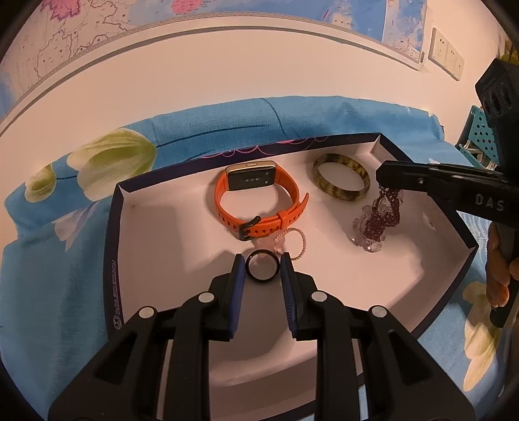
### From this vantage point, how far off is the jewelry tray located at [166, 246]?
around 13.5 centimetres

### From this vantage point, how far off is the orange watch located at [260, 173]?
around 16.2 centimetres

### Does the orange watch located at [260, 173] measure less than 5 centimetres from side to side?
no

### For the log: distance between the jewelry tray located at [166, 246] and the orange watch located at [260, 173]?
around 9.4 centimetres

